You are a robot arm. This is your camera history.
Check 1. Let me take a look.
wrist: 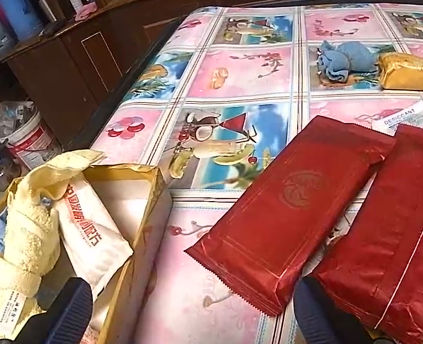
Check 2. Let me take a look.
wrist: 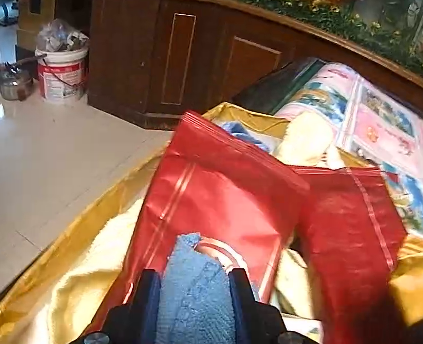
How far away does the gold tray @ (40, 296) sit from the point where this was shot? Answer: 13.1 cm
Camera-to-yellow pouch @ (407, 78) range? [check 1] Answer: 29.9 cm
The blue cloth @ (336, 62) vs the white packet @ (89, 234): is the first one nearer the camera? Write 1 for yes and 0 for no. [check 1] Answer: 0
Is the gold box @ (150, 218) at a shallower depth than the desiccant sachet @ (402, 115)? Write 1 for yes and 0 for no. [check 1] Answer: 1
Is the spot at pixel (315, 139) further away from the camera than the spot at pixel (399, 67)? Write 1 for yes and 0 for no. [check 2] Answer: 0
